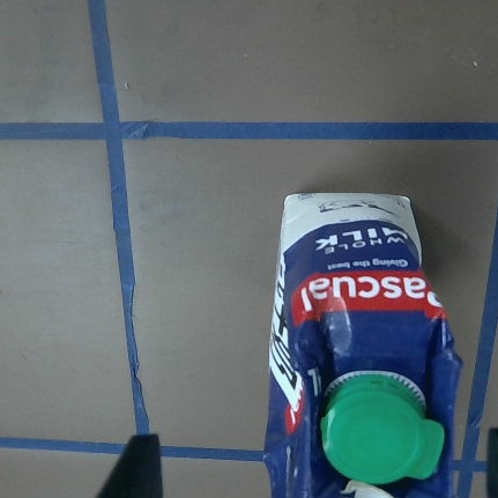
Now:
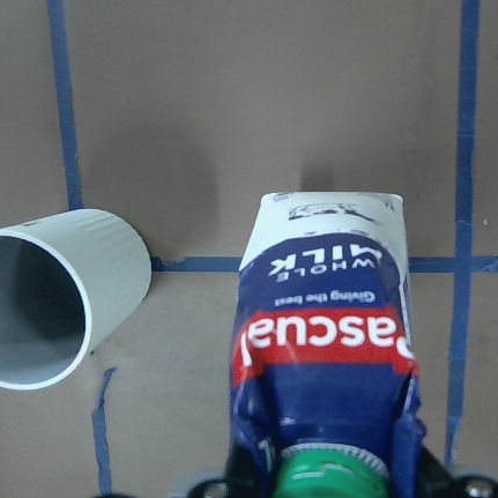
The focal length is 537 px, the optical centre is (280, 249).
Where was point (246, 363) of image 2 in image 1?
moved
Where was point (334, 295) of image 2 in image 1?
moved
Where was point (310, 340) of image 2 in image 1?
moved
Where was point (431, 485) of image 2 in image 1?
on the gripper
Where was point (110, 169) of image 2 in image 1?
out of view
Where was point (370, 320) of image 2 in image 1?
moved
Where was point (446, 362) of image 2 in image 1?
[113, 231]
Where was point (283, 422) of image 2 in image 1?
moved
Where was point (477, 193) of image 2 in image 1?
[115, 54]
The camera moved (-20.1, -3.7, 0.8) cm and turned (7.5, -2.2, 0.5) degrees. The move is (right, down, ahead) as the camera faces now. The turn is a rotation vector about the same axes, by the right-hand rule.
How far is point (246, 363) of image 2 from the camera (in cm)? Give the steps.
In image 1: it moved, so can't triangulate
Depth by eye: about 13.6 cm
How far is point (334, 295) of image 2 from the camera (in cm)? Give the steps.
In image 1: it moved, so can't triangulate
Depth by eye: about 14.4 cm
